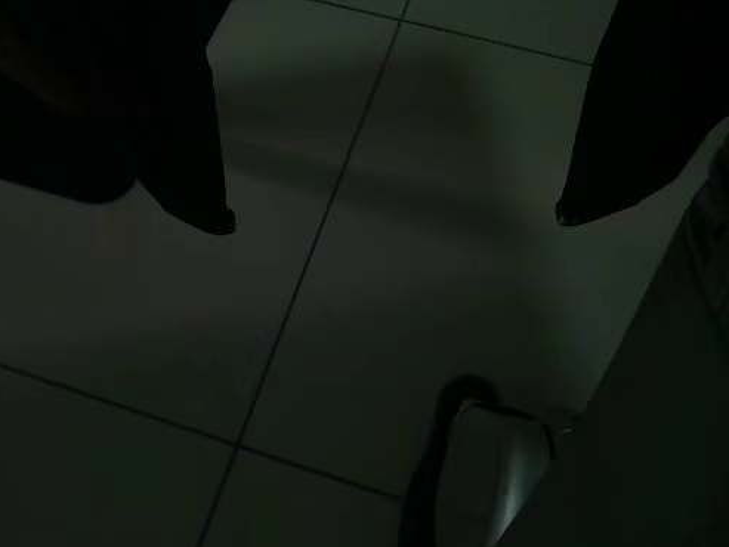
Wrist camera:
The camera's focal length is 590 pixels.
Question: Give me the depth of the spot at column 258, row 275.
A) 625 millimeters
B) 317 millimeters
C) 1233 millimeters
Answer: A

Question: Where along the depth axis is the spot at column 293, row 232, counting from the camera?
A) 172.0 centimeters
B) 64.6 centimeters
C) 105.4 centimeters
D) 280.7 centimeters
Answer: B

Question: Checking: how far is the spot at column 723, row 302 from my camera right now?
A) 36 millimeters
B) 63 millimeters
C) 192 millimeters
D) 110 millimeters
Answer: D

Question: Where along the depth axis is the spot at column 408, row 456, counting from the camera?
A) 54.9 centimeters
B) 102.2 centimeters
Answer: A

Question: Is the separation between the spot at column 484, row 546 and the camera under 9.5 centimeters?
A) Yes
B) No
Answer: B

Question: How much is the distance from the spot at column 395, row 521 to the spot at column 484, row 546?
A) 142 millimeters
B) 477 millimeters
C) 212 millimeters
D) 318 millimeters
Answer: D

